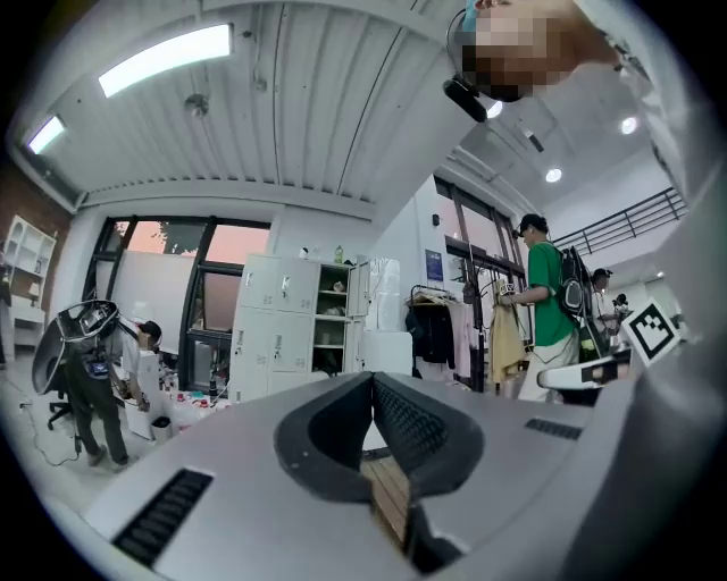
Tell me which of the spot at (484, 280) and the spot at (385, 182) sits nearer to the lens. spot at (385, 182)
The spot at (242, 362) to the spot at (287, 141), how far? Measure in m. 1.92
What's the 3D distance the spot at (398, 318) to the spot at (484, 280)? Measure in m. 2.75
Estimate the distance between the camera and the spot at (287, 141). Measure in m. 1.21
